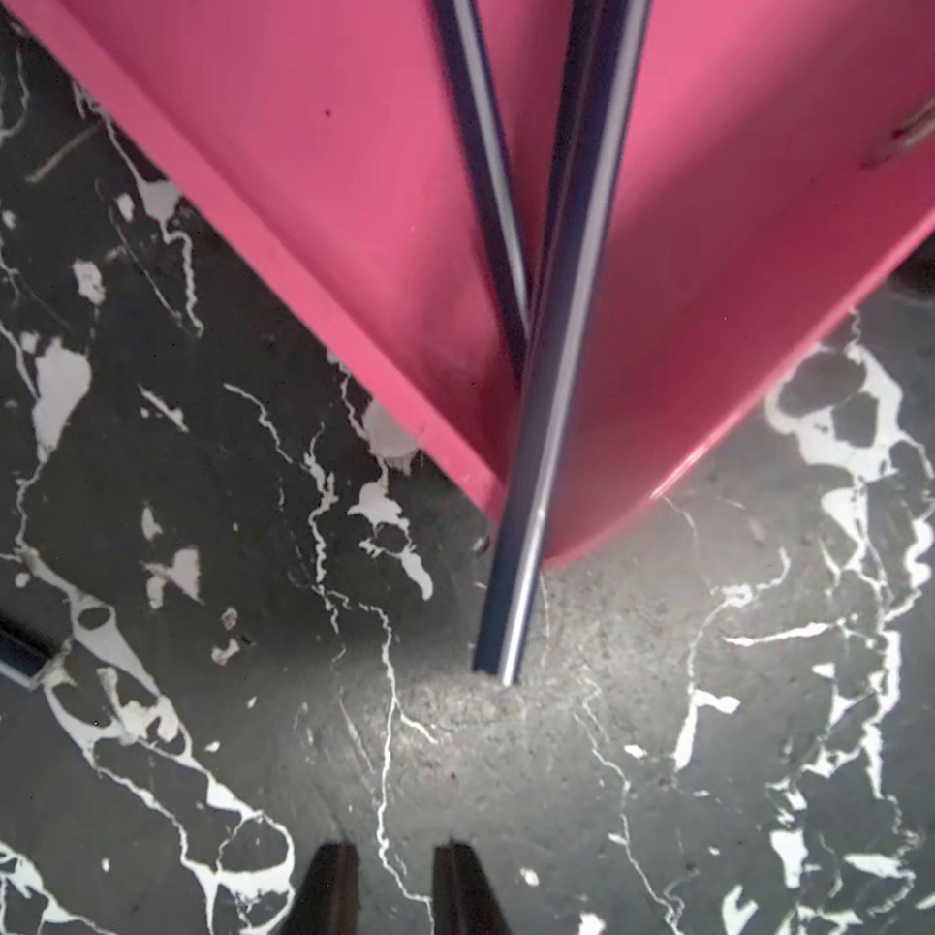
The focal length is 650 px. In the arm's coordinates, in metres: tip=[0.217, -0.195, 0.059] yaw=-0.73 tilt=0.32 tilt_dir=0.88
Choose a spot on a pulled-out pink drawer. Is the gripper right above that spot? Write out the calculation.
Pulled-out pink drawer: pixel (262, 58)
Going straight down, the gripper lands at: (404, 721)
Offset right in the image ~ -0.023 m
Offset up in the image ~ 0.117 m
Image right, in the arm's axes = (cos(yaw), sin(yaw)) = (cos(-0.73), sin(-0.73)) = (0.745, -0.667)
Image up, in the arm's axes = (-sin(yaw), cos(yaw)) = (0.667, 0.745)
Move = offset right * image right + offset up * image up = -0.023 * (0.745, -0.667) + 0.117 * (0.667, 0.745) = (0.061, 0.103) m
New position = tip + move = (0.217, -0.195) + (0.061, 0.103) = (0.278, -0.092) m
Length of the move = sqrt(0.061**2 + 0.103**2) = 0.120 m
Lined up (within 0.02 m)? 0.120 >= 0.02, so no
